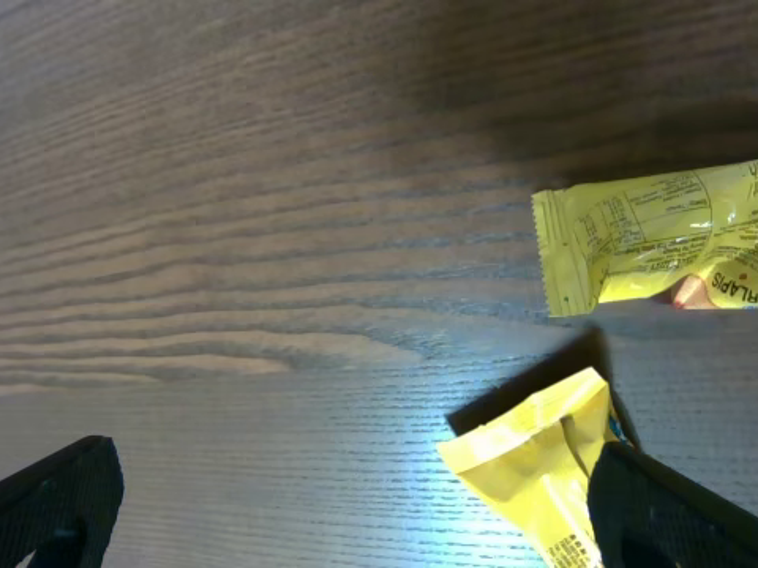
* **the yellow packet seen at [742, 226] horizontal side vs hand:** Right.
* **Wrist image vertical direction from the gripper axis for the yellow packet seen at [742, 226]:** Up.
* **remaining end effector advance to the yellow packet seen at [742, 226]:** 64 mm.
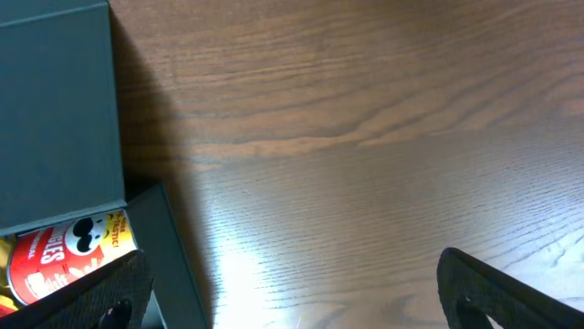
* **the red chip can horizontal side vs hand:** Left.
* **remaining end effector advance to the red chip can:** 106 mm.
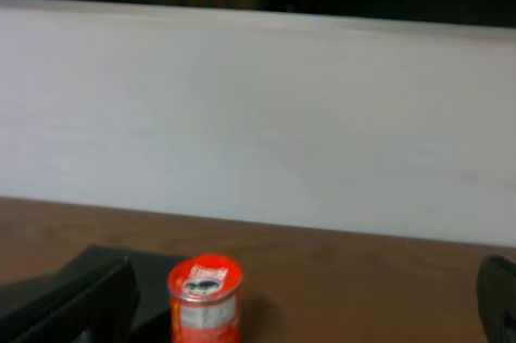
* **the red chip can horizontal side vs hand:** Left.
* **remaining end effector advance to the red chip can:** 186 mm.
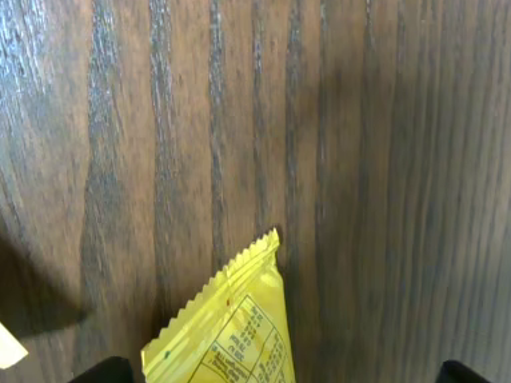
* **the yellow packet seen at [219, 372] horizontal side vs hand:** Left.
